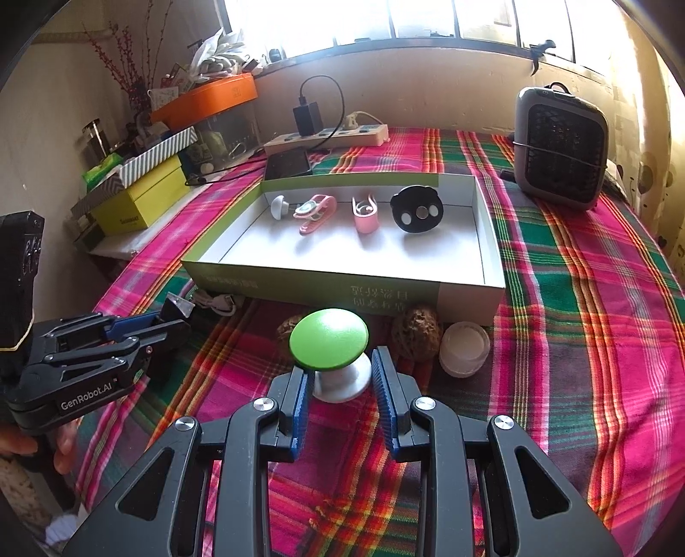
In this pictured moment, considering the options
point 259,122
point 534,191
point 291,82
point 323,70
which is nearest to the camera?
point 534,191

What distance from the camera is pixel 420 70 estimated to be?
0.401 m

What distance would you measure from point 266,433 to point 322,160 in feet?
1.363

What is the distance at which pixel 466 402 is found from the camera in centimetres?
11.9

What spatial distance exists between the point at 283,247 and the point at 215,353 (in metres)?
0.115

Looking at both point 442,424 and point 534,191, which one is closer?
point 442,424

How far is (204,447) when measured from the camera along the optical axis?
0.199ft

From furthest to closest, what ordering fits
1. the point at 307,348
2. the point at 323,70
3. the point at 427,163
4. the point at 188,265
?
the point at 323,70 → the point at 427,163 → the point at 188,265 → the point at 307,348

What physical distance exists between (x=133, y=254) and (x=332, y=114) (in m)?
0.529

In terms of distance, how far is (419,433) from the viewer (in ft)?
0.224

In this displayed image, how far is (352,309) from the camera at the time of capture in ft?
0.558

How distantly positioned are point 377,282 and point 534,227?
186mm

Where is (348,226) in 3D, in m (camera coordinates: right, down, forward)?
(0.008, -0.058, 0.244)

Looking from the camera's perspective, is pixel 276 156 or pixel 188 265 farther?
pixel 276 156

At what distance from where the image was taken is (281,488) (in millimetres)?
104

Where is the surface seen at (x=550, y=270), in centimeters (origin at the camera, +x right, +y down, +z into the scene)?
(16.8, -1.4, 16.1)

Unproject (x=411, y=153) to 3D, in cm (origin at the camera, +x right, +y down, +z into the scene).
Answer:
(11.2, -21.2, 36.9)

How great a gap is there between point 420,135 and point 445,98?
128 mm

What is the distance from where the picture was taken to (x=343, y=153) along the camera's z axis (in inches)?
15.97

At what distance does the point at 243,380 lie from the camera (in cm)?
15.3

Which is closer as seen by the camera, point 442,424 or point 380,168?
point 442,424

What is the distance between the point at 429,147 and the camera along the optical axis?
38.2 cm

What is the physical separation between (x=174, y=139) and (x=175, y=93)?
0.512 ft
